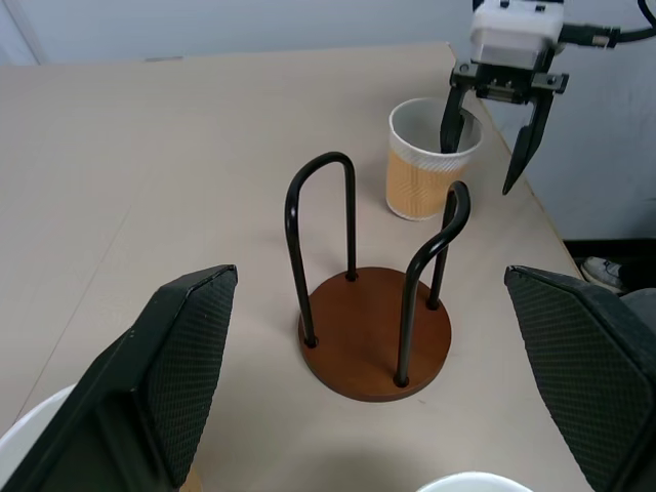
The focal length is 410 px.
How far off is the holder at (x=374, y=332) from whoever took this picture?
Approx. 28.0 cm.
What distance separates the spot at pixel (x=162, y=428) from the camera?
Approx. 6.4 cm.
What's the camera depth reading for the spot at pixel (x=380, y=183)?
Approx. 39.7 cm.
